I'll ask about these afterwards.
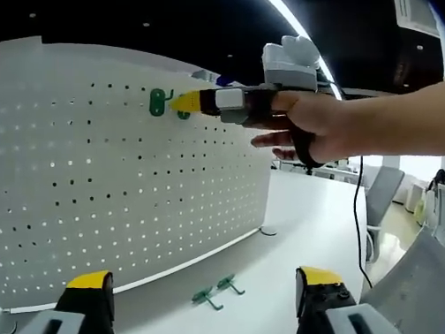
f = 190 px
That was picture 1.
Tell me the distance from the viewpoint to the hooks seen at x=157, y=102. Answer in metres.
0.263 metres
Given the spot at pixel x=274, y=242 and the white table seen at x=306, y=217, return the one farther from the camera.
The white table seen at x=306, y=217
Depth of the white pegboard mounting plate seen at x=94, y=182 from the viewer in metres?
0.207 metres
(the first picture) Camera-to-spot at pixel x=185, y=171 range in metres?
0.321 metres
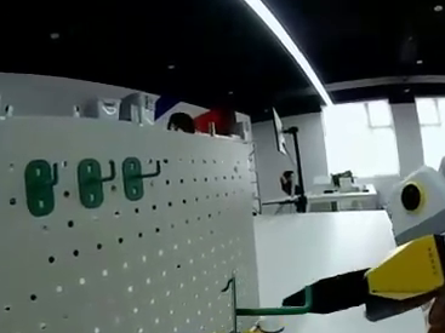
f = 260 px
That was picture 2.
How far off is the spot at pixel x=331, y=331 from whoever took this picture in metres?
0.382 metres
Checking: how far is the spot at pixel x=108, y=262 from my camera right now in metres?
0.213 metres
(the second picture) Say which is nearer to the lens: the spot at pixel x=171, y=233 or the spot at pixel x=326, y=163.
The spot at pixel x=171, y=233
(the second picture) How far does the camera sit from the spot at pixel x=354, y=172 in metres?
4.820 metres
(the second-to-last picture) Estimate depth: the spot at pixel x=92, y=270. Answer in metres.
0.203 metres
